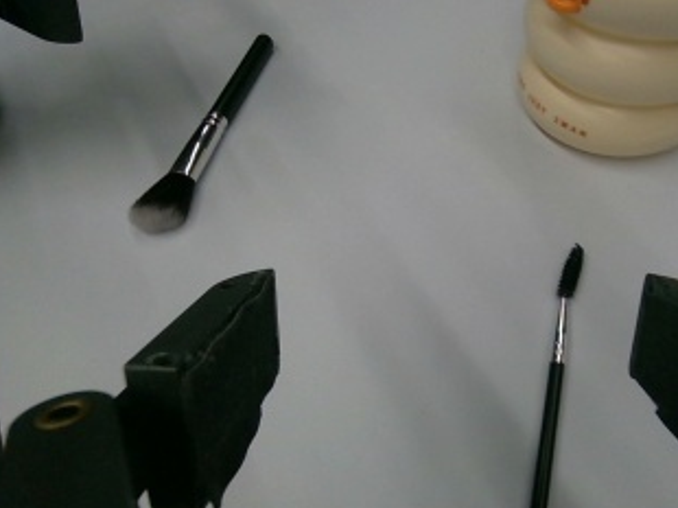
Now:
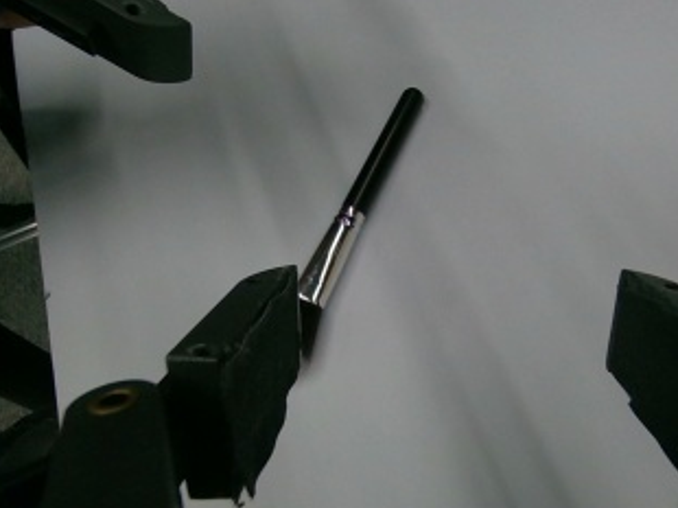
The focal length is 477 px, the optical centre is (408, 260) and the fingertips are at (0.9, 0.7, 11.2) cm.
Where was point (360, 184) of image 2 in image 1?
[221, 99]
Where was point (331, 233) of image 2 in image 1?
[199, 130]
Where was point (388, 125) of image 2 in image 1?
[243, 61]
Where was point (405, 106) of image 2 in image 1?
[257, 48]
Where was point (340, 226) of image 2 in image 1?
[206, 125]
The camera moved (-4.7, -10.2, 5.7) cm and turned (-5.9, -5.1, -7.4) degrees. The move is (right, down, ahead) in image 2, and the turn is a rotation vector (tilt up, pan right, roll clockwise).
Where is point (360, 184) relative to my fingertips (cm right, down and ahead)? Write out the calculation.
In image 1: (221, 99)
Lens distortion: small
Without the rotation = (221, 99) rotated by (5.9, 5.1, 7.4) degrees = (287, 27)
Disparity in y = 27 − 184 = -157 px
Pixels from centre = 27 − 260 = -233 px
Depth = (focal length × move down − pixels from centre × move ahead) ÷ disparity = (477 × (-10.2) − (-233) × 5.7) ÷ (-157) = (-4865.4 − (-1328.1)) ÷ (-157) = -3537.3 ÷ (-157) = 22.5 cm
Right of the camera = (x − centre x) × depth ÷ focal length = (360 − 408) × 22.5 ÷ 477 = -2.3 cm
Down from the camera = (y − centre y) × depth ÷ focal length = (184 − 260) × 22.5 ÷ 477 = -3.6 cm
From the fingertips = (right, down, depth) − fingertips = (-2.3, -3.6, 22.5) − (0.9, 0.7, 11.2) = (-3.2, -4.3, 11.3) cm
Between the fingers? no
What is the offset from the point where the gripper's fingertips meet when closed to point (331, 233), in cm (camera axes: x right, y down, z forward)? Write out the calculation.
In image 1: (199, 130)
Lens distortion: small
Without the rotation = (199, 130) rotated by (5.9, 5.1, 7.4) degrees = (263, 57)
Disparity in y = 57 − 233 = -176 px
Pixels from centre = 57 − 260 = -203 px
Depth = (focal length × move down − pixels from centre × move ahead) ÷ disparity = (477 × (-10.2) − (-203) × 5.7) ÷ (-176) = (-4865.4 − (-1157.1)) ÷ (-176) = -3708.3 ÷ (-176) = 21.1 cm
Right of the camera = (x − centre x) × depth ÷ focal length = (331 − 408) × 21.1 ÷ 477 = -3.4 cm
Down from the camera = (y − centre y) × depth ÷ focal length = (233 − 260) × 21.1 ÷ 477 = -1.2 cm
From the fingertips = (right, down, depth) − fingertips = (-3.4, -1.2, 21.1) − (0.9, 0.7, 11.2) = (-4.3, -1.9, 9.9) cm
Between the fingers? no
